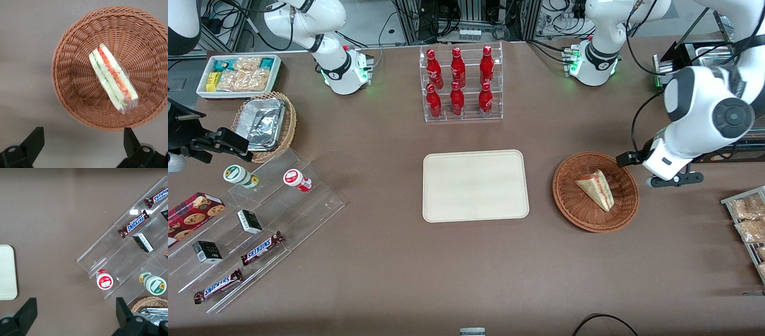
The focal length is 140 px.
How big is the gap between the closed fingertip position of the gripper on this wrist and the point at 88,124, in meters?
0.199

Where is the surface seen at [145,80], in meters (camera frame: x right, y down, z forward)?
(0.159, -0.009, 0.340)

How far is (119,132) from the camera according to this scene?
16.20 inches

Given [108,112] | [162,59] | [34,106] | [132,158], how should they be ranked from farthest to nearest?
[34,106] > [108,112] > [162,59] > [132,158]

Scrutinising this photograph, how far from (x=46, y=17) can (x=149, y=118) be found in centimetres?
35.4

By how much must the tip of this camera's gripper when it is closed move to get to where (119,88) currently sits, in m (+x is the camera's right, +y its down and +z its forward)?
(0.067, -0.047, 0.091)

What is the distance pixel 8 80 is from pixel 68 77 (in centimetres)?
17.8

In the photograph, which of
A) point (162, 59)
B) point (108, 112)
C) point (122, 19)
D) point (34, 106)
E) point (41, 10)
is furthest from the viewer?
point (34, 106)

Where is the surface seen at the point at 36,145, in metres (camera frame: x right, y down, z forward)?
(-0.045, 0.059, 0.133)

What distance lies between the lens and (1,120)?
443mm

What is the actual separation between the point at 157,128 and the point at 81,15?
0.383 m

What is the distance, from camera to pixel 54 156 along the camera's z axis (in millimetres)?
466

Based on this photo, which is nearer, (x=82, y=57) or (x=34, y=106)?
(x=82, y=57)

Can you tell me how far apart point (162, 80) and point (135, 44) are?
11.0cm

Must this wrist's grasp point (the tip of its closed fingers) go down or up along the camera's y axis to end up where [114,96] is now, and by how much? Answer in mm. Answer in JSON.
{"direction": "up", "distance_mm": 32}

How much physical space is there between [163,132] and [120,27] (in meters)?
0.333

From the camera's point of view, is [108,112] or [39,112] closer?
[108,112]

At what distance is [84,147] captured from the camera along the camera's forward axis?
442mm

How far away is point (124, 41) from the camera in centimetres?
32.0

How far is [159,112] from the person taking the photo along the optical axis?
31.8 centimetres

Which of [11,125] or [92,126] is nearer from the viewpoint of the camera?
[92,126]

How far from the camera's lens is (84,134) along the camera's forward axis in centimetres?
42.8

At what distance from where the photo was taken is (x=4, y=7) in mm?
343

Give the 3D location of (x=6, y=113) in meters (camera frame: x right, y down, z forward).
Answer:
(-0.236, 0.090, 0.433)

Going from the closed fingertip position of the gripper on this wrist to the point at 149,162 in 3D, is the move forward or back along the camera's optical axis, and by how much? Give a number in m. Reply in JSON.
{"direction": "back", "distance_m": 0.077}

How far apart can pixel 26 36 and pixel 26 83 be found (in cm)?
12.5

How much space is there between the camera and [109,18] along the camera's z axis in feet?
0.922
